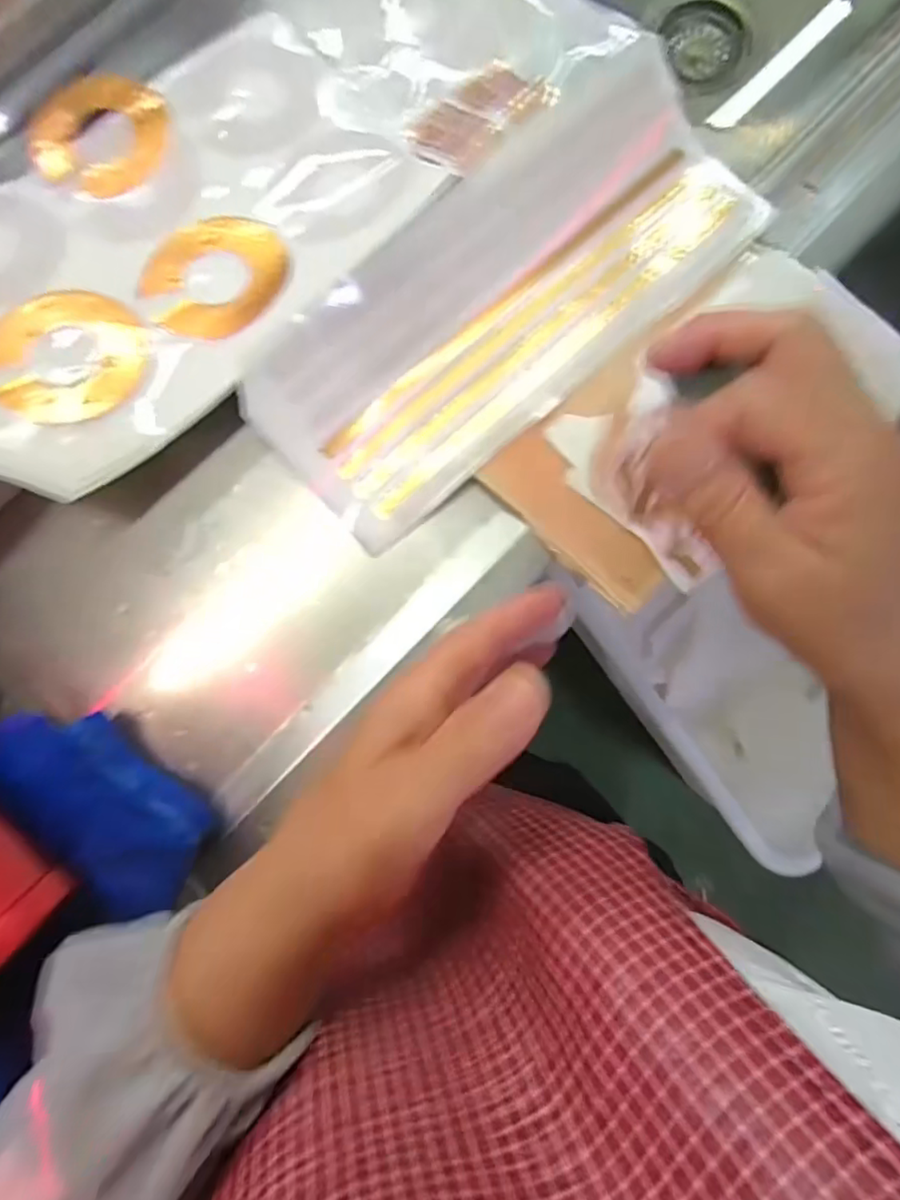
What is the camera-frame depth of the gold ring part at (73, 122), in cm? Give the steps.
Edge pixels: (27, 136), (168, 136)
Actual size across the view: about 9.0 cm
Apparent size = 168 - 27 = 141 px
Focal length: about 580 px
Depth = focal length * actual size / apparent size = 580 * 9.0 / 141 = 37.0 cm
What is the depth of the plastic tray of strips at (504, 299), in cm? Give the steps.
Edge pixels: (292, 469), (695, 133)
Actual size across the view: about 31.1 cm
Apparent size = sqrt((695 - 292)^2 + (469 - 133)^2) = 525 px
Depth = focal length * actual size / apparent size = 580 * 31.1 / 525 = 34.4 cm
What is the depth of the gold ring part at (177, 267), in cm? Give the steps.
Edge pixels: (140, 278), (288, 278)
Actual size across the view: about 9.0 cm
Apparent size = 288 - 140 = 148 px
Depth = focal length * actual size / apparent size = 580 * 9.0 / 148 = 35.3 cm
